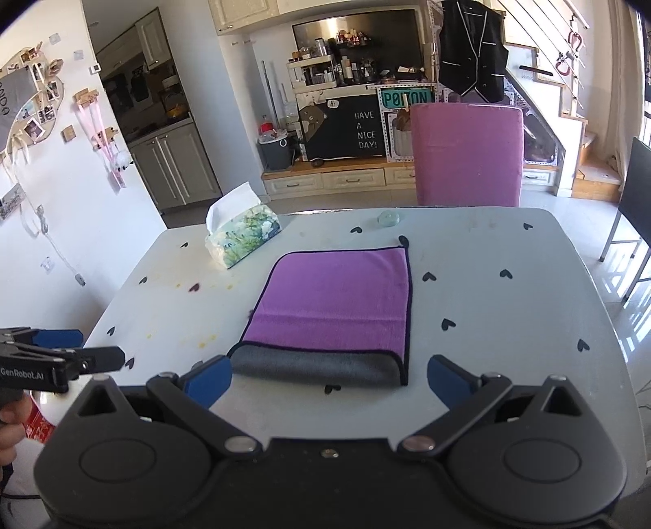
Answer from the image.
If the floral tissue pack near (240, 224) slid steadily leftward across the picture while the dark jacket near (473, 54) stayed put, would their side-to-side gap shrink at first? No
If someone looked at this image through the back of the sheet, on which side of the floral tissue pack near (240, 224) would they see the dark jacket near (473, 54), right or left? Left
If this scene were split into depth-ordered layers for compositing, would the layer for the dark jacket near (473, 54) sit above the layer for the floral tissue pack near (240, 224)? No
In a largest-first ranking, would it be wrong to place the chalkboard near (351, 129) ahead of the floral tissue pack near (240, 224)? No
